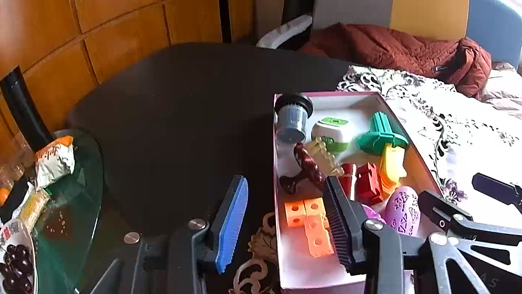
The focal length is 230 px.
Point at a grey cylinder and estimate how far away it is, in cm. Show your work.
Position in the image: (291, 118)
Opposite edges: (277, 118), (308, 118)
Span in the image = 308 − 277 = 31 px
Actual span ≈ 4.3 cm
Distance from the camera = focal length × actual span / span in the image = 230 × 4.3 / 31 = 31.9 cm
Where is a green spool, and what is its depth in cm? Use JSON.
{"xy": [381, 136], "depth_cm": 28.0}
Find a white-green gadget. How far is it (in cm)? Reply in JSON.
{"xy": [332, 135], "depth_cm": 26.9}
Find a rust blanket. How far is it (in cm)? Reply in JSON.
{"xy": [399, 48], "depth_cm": 73.0}
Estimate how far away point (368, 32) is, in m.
0.800
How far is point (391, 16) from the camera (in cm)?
86.4
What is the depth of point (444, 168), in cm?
27.9
